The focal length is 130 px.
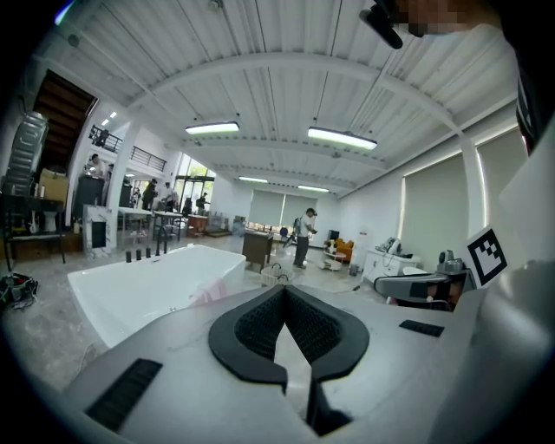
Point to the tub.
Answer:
[147, 286]

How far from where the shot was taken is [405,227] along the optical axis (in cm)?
222.7

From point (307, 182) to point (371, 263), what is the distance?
3.553 m

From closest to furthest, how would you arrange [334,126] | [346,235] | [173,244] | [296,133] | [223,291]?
[223,291]
[334,126]
[296,133]
[173,244]
[346,235]

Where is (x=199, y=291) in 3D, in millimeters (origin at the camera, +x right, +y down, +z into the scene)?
(-489, 412, 649)

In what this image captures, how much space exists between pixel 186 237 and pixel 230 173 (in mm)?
2935

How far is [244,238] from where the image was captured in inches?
95.78

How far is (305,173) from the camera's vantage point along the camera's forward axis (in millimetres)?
4466

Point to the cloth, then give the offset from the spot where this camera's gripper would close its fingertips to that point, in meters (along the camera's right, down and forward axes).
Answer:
(208,293), offset (-0.459, 0.381, 0.571)

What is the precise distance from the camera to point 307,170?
13.885 ft

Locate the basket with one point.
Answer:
(275,277)

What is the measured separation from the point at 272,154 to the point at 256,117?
1.467m

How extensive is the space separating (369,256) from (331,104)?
294.9 cm

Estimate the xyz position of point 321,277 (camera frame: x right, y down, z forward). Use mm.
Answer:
(836, 1217, 2683)

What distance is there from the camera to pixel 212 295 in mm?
725

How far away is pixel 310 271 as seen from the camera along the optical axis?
2.981m

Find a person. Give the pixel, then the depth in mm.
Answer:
(305, 236), 3268 mm

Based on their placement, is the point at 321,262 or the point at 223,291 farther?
the point at 321,262

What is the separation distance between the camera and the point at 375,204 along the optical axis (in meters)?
3.326

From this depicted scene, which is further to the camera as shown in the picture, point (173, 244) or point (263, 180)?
point (263, 180)

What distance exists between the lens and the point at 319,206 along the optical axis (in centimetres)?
556.5
